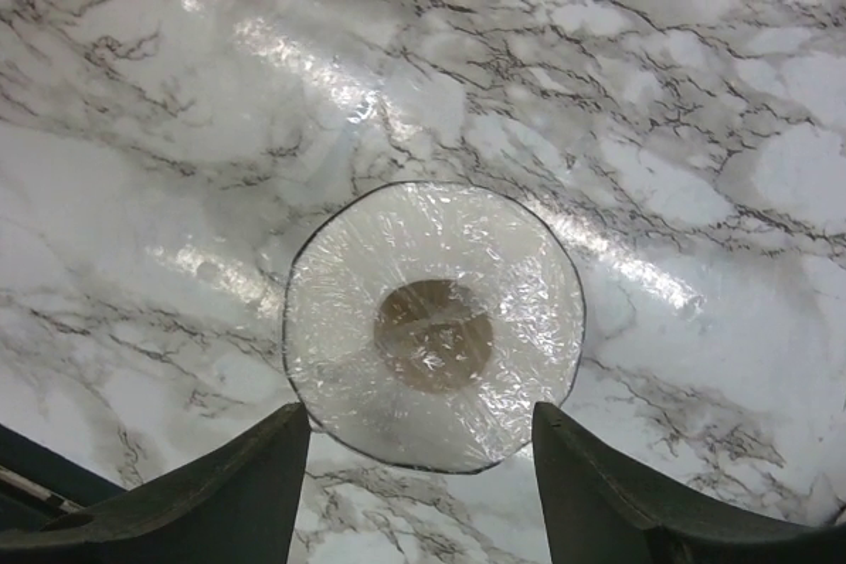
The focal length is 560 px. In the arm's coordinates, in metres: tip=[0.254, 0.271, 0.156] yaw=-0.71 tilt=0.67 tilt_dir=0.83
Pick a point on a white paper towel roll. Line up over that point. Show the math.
White paper towel roll: pixel (434, 301)
Spot straight below the gripper: (419, 382)
Gap right in the picture ≈ 0.005 m
Gap up in the picture ≈ 0.027 m
Picture right, in the arm's axes = (cos(yaw), sin(yaw)) = (cos(-0.71), sin(-0.71)) = (0.758, -0.652)
Picture up, in the arm's axes = (-sin(yaw), cos(yaw)) = (0.652, 0.758)
Move = gap right × picture right + gap up × picture up = 0.005 × (0.758, -0.652) + 0.027 × (0.652, 0.758) = (0.021, 0.017) m
Goal = tip + move = (0.254, 0.271) + (0.021, 0.017) = (0.275, 0.288) m
Length of the move = √(0.021² + 0.017²) = 0.027 m
Lined up to begin with (within 0.02 m)? 0.027 ≥ 0.02, so no
